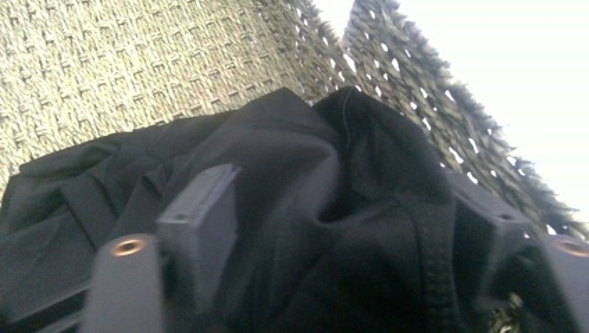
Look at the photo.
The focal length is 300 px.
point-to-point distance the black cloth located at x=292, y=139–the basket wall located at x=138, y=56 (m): 0.171
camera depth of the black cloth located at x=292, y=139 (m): 0.113
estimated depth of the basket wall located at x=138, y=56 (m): 0.220
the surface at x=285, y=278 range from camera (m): 0.084
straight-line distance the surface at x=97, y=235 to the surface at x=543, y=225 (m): 0.199
